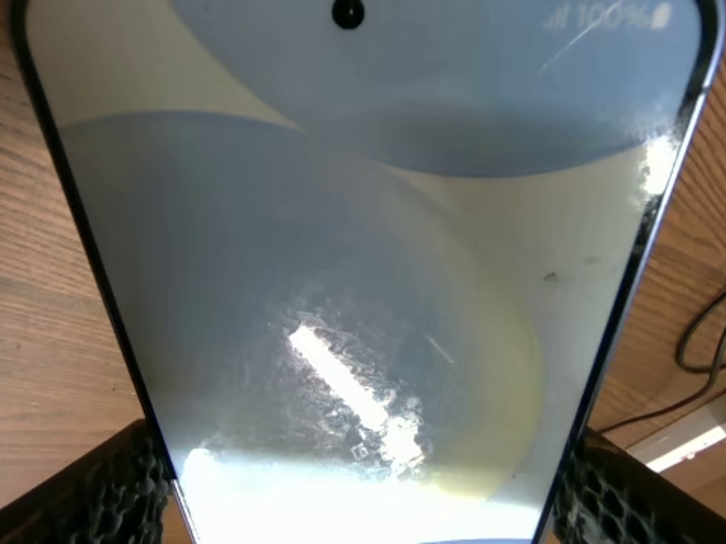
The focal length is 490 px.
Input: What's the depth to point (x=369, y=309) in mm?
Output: The camera is 72 millimeters from point (x=369, y=309).
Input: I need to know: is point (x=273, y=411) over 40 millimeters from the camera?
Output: Yep
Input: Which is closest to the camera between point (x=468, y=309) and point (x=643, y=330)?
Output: Point (x=468, y=309) is closer.
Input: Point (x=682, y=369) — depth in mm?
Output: I'd say 427 millimeters.
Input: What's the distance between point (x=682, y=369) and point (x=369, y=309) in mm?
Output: They're about 461 millimeters apart.
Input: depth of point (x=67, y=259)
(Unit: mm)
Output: Roughly 197 millimeters.
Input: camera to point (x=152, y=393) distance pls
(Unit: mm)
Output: Looks like 82 millimeters.
